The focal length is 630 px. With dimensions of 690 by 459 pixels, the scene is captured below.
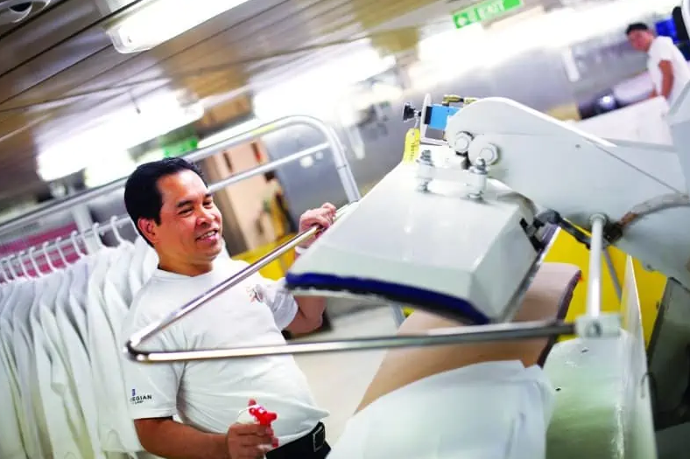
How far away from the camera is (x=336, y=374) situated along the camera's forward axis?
14.3ft

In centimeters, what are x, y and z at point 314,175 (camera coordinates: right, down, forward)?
(-27, -49, 565)

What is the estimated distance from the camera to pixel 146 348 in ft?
5.63

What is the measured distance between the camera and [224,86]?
124 inches

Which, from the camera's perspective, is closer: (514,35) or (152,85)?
(152,85)

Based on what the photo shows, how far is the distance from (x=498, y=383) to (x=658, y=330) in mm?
541

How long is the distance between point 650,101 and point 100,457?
4.30 meters

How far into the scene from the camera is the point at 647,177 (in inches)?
43.6

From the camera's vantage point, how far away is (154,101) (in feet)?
9.11

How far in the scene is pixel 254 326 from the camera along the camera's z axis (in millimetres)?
1821

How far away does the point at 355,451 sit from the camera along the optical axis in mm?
1083

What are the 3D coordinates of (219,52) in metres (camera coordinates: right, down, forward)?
(-0.44, -0.62, 2.20)

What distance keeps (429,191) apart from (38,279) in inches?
74.2

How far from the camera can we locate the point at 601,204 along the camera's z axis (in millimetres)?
1157

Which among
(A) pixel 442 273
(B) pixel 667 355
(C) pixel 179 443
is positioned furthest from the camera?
(C) pixel 179 443

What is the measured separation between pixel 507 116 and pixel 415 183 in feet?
0.70

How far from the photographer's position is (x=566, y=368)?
1.69 meters

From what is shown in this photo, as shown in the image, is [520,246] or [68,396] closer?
[520,246]

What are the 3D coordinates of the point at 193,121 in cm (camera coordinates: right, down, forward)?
(-98, -70, 408)

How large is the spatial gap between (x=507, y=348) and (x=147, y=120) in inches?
96.8

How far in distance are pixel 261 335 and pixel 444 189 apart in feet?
2.72

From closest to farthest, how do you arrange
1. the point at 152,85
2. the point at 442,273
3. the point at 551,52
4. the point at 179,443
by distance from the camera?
the point at 442,273 → the point at 179,443 → the point at 152,85 → the point at 551,52

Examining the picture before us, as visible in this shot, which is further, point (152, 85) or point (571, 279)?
point (152, 85)
